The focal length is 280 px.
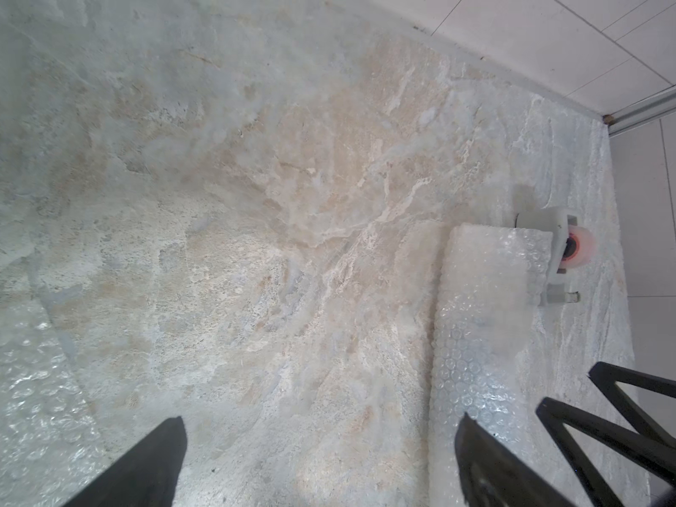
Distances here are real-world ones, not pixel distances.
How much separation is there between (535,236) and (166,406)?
385 millimetres

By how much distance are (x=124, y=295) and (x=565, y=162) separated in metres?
0.578

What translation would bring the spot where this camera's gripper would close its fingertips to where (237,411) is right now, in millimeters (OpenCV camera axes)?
(-70, 57, 110)

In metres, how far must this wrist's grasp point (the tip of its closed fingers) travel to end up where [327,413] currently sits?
0.161

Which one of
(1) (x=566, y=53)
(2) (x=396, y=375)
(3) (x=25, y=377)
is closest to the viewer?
(3) (x=25, y=377)

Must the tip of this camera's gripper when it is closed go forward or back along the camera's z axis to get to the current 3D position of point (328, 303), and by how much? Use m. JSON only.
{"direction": "forward", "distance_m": 0.152}

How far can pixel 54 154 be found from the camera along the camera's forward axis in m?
0.170

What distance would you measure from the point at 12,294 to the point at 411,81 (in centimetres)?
37.0

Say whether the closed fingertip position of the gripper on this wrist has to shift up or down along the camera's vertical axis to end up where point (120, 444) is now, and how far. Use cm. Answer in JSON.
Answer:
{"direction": "down", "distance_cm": 6.1}

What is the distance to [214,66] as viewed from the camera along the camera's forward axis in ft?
0.726

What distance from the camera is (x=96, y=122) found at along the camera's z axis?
182mm

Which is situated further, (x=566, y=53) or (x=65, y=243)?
(x=566, y=53)

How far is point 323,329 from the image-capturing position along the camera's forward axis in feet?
0.794

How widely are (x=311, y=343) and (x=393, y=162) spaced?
185mm

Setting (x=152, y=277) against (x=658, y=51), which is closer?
(x=152, y=277)

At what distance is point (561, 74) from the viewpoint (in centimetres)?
45.4

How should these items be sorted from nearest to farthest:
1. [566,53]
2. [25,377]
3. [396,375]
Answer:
[25,377] → [396,375] → [566,53]

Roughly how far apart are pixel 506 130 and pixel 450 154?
118 millimetres

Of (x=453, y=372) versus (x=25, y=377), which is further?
(x=453, y=372)

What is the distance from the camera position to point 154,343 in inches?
7.26

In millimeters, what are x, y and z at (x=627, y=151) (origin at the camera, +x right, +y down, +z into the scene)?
(546, -181, 565)

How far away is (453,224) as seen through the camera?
32.5 cm

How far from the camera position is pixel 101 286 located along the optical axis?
0.571ft

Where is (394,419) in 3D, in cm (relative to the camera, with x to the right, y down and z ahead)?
(5.2, 14.6, 26.6)

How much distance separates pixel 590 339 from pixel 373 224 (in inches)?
15.89

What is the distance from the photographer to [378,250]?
276mm

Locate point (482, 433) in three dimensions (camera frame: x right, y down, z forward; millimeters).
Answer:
(41, 48, 81)
